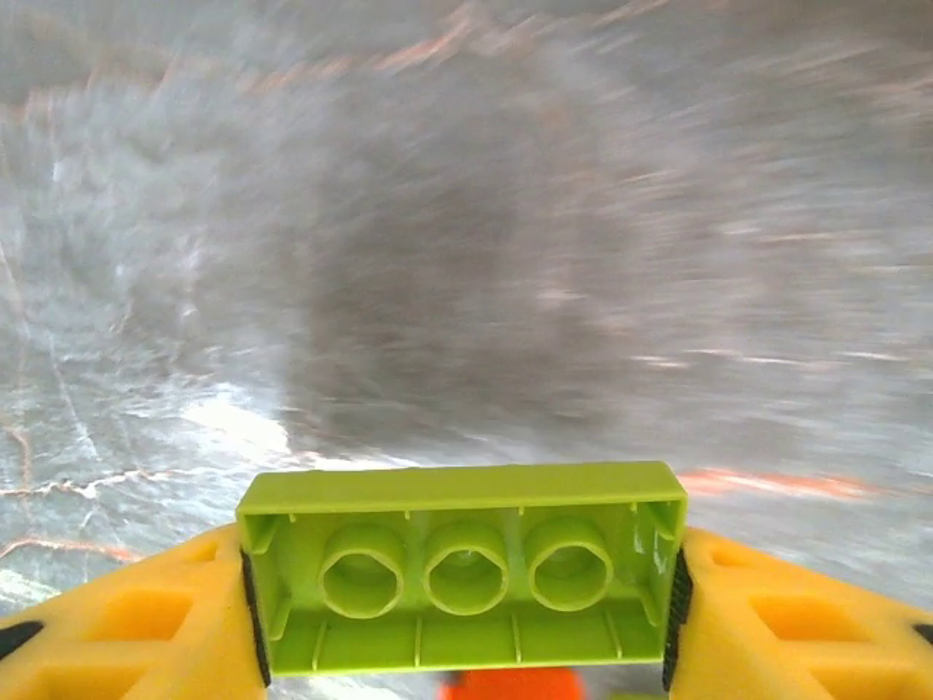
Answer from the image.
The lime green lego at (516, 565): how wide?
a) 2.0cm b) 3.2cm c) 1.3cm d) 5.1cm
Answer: b)
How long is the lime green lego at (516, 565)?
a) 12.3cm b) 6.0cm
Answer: b)
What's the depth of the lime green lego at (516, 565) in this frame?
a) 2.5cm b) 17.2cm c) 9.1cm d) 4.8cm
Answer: c)
